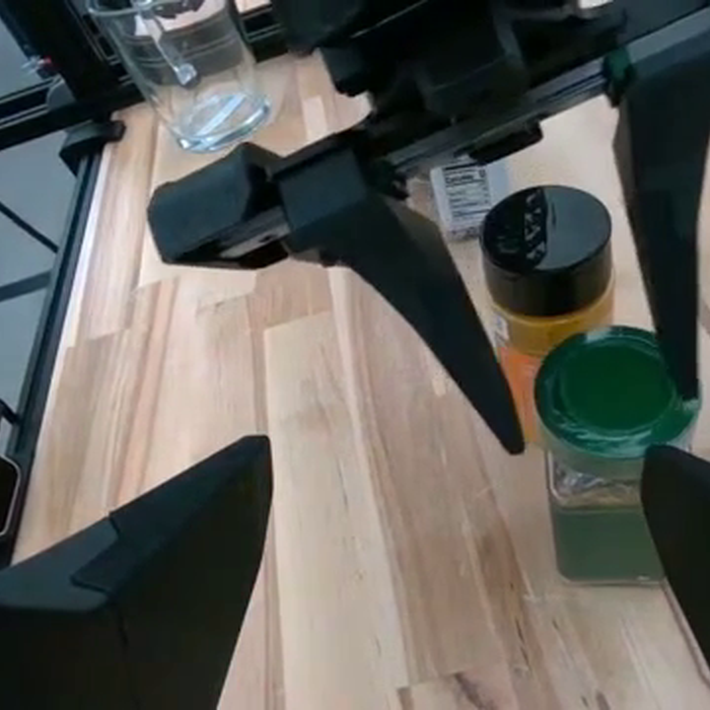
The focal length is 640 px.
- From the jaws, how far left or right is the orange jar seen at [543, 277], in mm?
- 32 millimetres to the right
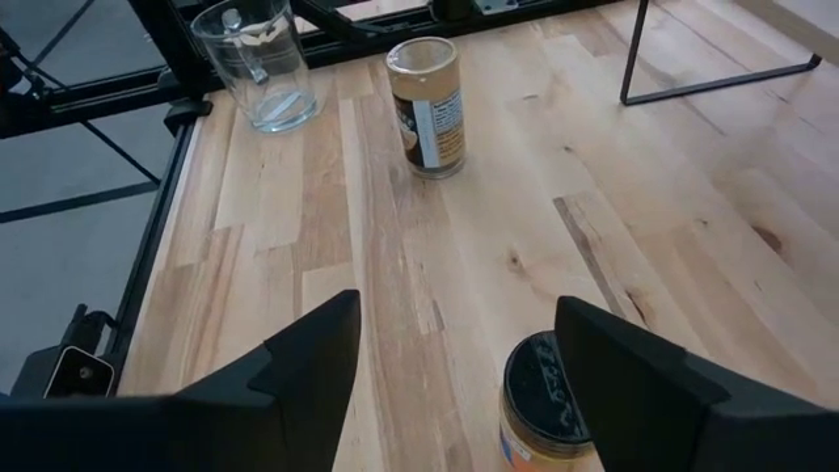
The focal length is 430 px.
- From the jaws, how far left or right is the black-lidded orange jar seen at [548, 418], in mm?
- 36 millimetres to the right
